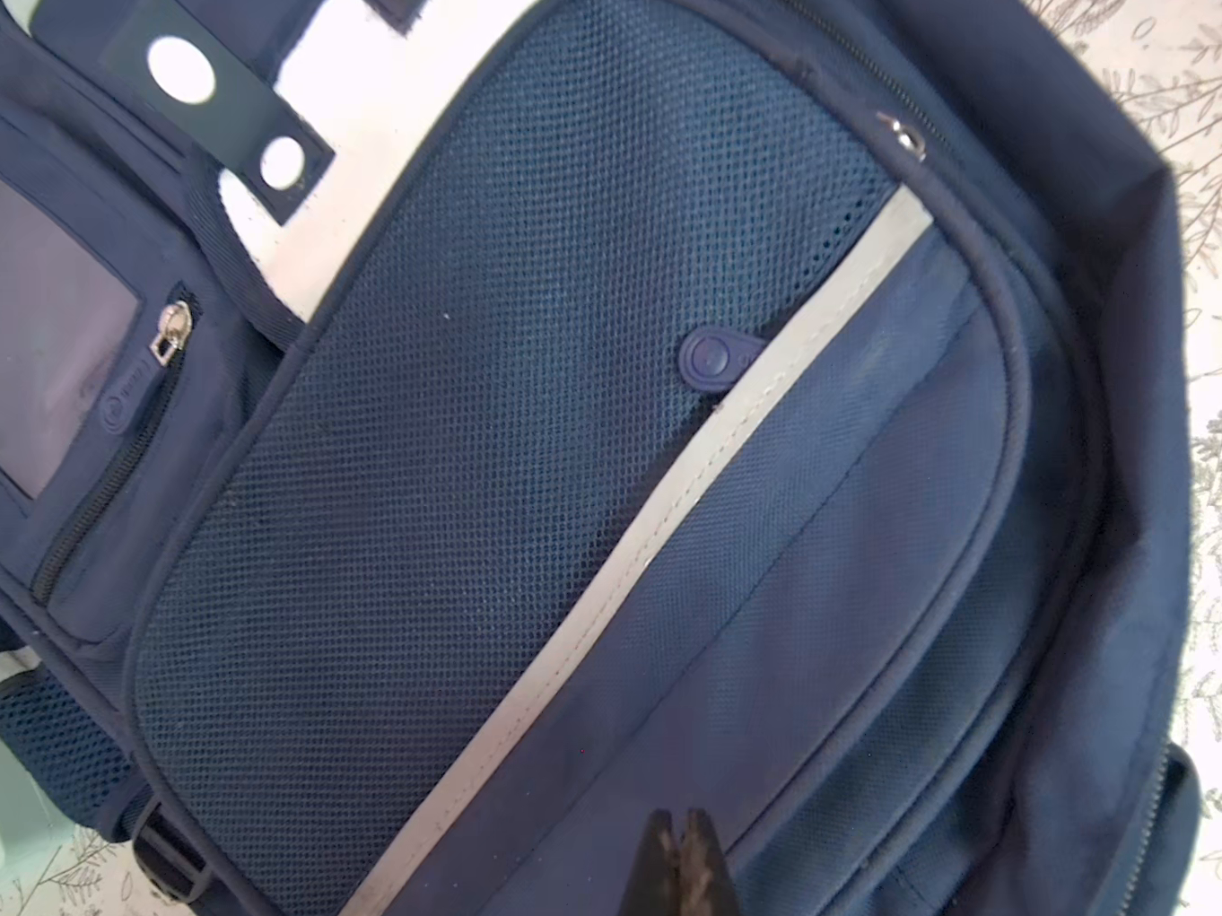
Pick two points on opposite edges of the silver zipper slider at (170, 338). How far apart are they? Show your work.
True size ≈ 1.9 cm
Edge pixels: (162, 365), (182, 302)
Apparent size = sqrt((182 - 162)^2 + (365 - 302)^2) = 66 px
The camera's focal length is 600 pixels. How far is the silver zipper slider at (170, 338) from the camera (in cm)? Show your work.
Distance from the camera = focal length * true size / apparent size = 600 * 1.9 / 66 = 17.3 cm
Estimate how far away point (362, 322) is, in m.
0.142
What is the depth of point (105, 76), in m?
0.185
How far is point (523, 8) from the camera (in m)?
0.135
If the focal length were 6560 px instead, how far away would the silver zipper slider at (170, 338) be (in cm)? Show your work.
Distance from the camera = focal length * true size / apparent size = 6560 * 1.9 / 66 = 188.8 cm
